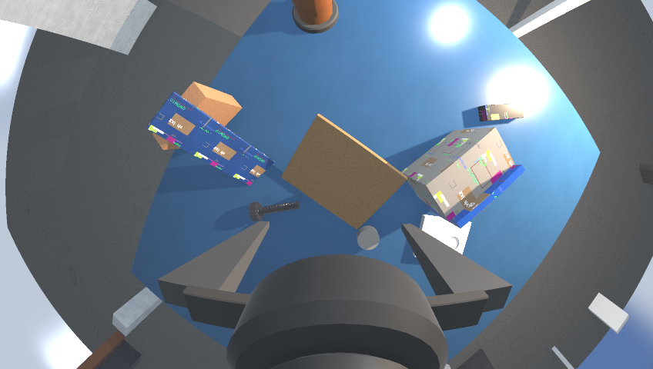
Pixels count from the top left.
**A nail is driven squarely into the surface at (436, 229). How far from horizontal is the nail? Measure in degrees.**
90°

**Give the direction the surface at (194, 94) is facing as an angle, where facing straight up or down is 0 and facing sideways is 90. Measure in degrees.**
0°

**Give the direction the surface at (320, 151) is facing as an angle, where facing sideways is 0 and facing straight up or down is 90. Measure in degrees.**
64°

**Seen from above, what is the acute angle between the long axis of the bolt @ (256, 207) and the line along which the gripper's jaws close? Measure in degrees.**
11°

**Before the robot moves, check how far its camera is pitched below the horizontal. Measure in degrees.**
80°

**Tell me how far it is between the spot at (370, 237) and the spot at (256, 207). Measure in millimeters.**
225 millimeters

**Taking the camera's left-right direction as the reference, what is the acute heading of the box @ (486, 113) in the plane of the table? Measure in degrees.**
10°

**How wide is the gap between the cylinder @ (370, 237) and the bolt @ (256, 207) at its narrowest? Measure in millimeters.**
122 millimeters

